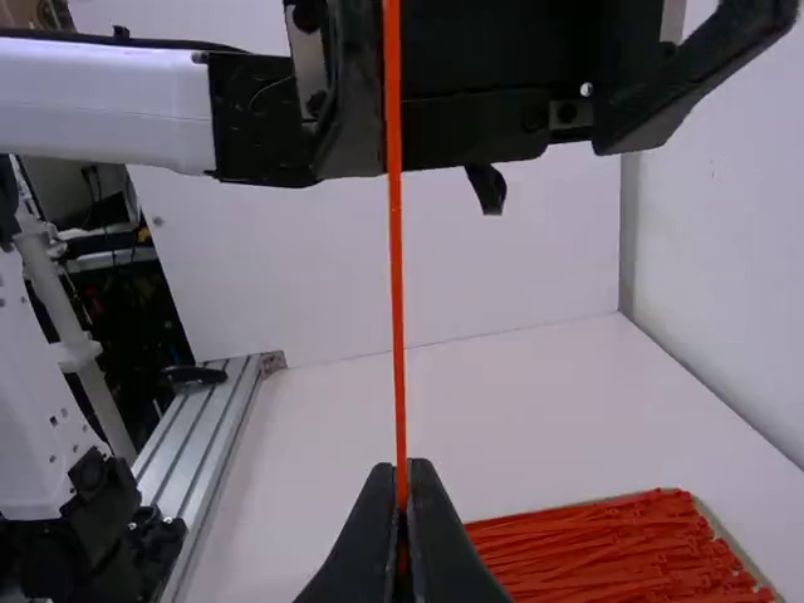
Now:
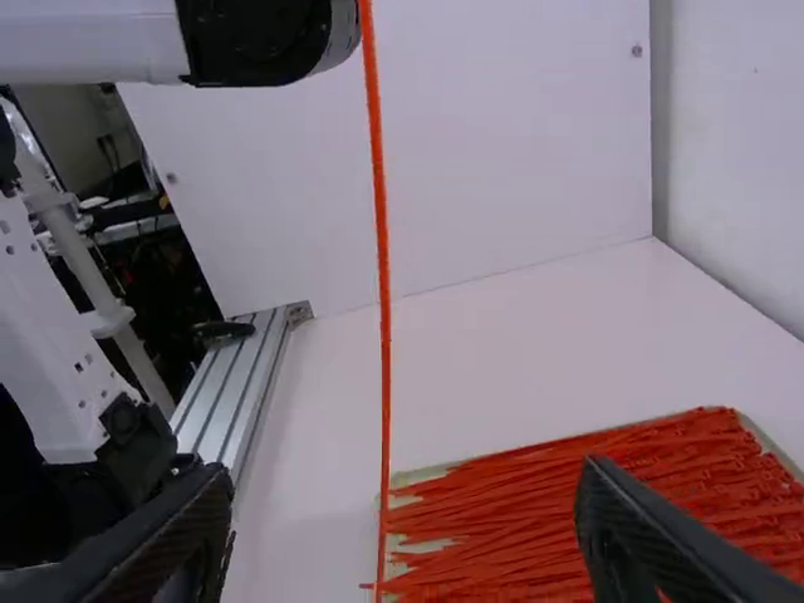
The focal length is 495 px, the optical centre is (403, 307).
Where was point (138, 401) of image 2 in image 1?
[107, 455]
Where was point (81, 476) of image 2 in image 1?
[39, 533]
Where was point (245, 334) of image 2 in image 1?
[216, 381]
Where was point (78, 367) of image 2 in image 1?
[53, 421]
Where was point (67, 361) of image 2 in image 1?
[43, 415]
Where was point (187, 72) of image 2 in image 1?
[213, 168]
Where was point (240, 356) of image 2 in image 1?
[209, 403]
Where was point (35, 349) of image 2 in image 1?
[12, 402]
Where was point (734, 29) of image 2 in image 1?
[695, 138]
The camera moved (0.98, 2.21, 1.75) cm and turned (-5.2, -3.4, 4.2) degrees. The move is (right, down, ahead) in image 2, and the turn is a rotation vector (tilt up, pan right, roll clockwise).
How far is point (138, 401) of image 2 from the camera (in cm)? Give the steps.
Same point in image 1: (107, 455)
Lens distortion: small
Corrected for the turn = (107, 455) rotated by (5.2, 3.4, -4.2) degrees = (161, 422)
Parallax in x = 161 - 138 = 23 px
Pixels from centre = 161 - 403 = -242 px
Depth = (focal length · move right - pixels from centre · move ahead) / parallax = (495 · 0.98 - (-242) · 1.75) / 23 = (485.1 - (-423.5)) / 23 = 908.6 / 23 = 39.5 cm
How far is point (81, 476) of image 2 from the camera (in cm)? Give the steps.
Same point in image 1: (39, 533)
Lens distortion: small
Corrected for the turn = (39, 533) rotated by (5.2, 3.4, -4.2) degrees = (109, 496)
Parallax in x = 109 - 81 = 28 px
Pixels from centre = 109 - 403 = -294 px
Depth = (focal length · move right - pixels from centre · move ahead) / parallax = (495 · 0.98 - (-294) · 1.75) / 28 = (485.1 - (-514.5)) / 28 = 999.6 / 28 = 35.7 cm
